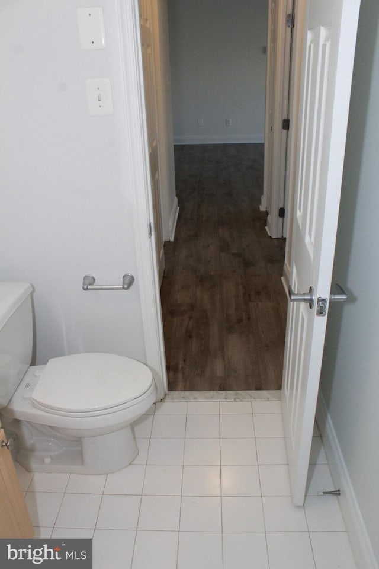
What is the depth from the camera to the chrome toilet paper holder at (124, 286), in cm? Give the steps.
Edge pixels: (82, 283), (134, 282)
Physical size across the line of sight ~ 20.8 cm
Size in pixels = sqrt((134 - 82)**2 + (283 - 282)**2) = 52 px
Focal length ~ 480 px
Depth = focal length * physical size / size in pixels = 480 * 20.8 / 52 = 192.0 cm
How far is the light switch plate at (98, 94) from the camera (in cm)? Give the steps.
Edge pixels: (97, 78), (101, 116)
Physical size across the line of sight ~ 13.1 cm
Size in pixels = sqrt((101 - 97)**2 + (116 - 78)**2) = 38 px
Depth = focal length * physical size / size in pixels = 480 * 13.1 / 38 = 165.5 cm
